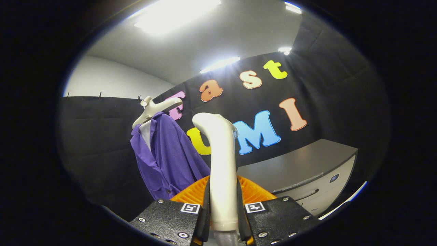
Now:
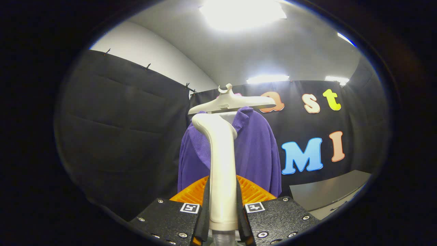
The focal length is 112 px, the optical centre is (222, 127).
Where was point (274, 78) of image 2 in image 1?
[223, 62]
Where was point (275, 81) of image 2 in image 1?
[213, 69]
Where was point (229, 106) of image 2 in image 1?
[149, 115]
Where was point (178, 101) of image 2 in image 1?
[135, 115]
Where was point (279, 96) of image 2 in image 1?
[217, 82]
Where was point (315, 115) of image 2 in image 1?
[257, 89]
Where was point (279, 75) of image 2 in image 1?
[228, 58]
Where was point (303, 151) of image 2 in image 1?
[252, 128]
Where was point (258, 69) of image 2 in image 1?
[205, 58]
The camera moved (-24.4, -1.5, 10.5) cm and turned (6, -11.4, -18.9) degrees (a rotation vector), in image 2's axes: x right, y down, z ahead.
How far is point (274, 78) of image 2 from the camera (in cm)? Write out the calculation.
In image 1: (223, 62)
Lens distortion: too large to triangulate
Depth by eye ≈ 247.5 cm
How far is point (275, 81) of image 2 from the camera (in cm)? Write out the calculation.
In image 1: (213, 69)
Lens distortion: too large to triangulate
Depth by eye ≈ 99.2 cm
